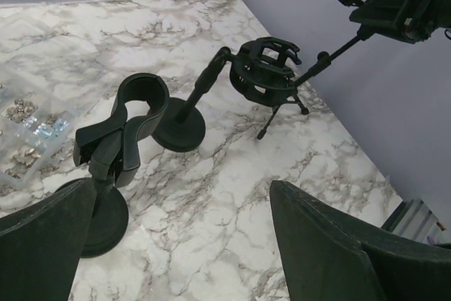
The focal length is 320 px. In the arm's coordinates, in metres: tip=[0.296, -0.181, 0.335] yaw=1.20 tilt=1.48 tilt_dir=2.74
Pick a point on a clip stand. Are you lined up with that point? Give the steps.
Clip stand: pixel (106, 145)
Where the gripper would land if lowered vertically: (91, 298)
Error right in the picture ≈ -0.033 m (as if seen from straight overhead; perspective puts the point's pixel right of the landing spot)
Error up in the picture ≈ 0.069 m
Picture right, in the arm's axes = (cos(yaw), sin(yaw)) = (cos(1.20), sin(1.20)) = (0.362, 0.932)
Picture up, in the arm's axes = (-sin(yaw), cos(yaw)) = (-0.932, 0.362)
Move = error right · picture right + error up · picture up = -0.033 · (0.362, 0.932) + 0.069 · (-0.932, 0.362) = (-0.076, -0.006) m
Target = tip + move = (0.296, -0.181) + (-0.076, -0.006) = (0.220, -0.187) m
Distance to move = √((-0.076)² + (-0.006)²) = 0.076 m
Lined up (within 0.02 m)? 0.076 ≥ 0.02, so no
